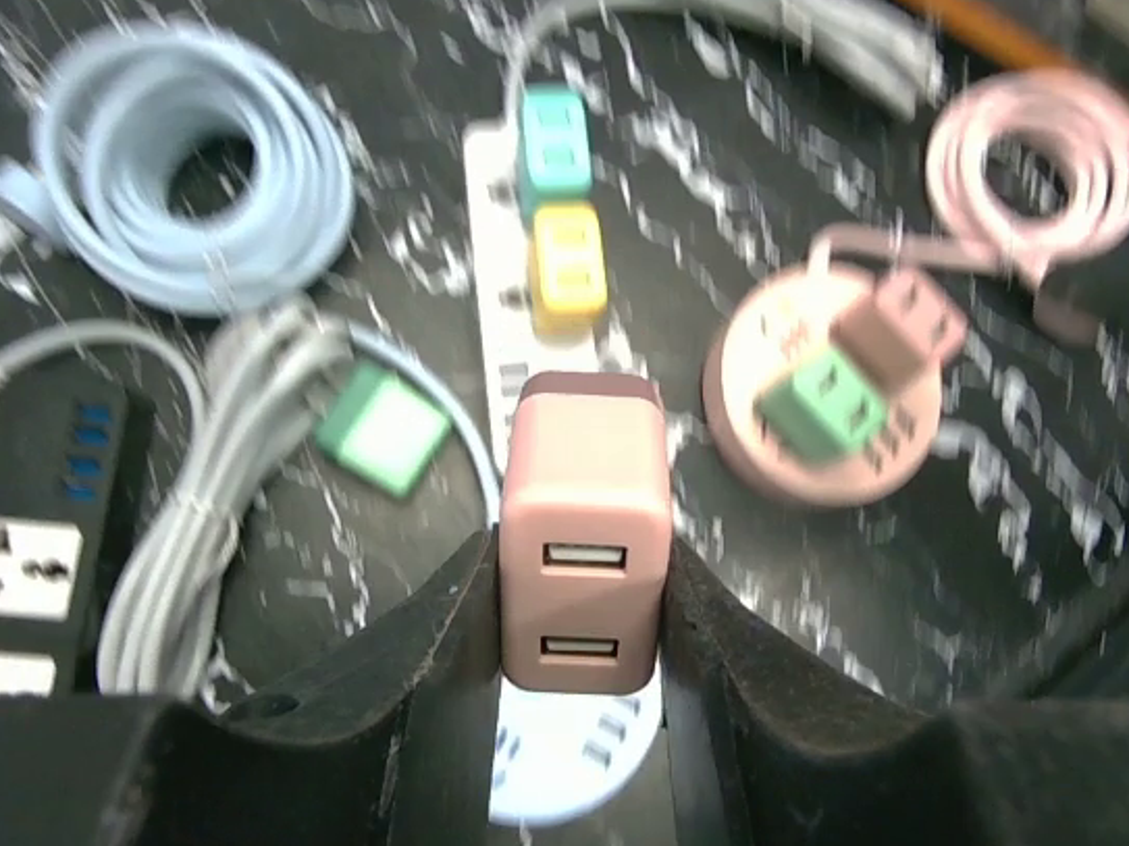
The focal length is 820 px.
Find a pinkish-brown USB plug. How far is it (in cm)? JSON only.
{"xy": [583, 531], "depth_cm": 12.0}
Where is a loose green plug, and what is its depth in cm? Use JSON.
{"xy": [383, 431], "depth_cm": 34.0}
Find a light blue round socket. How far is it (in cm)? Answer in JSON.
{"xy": [566, 757], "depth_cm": 32.7}
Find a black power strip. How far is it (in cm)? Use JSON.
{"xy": [36, 539], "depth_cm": 30.7}
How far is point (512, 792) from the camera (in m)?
0.10
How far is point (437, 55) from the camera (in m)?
0.40
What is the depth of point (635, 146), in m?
0.41
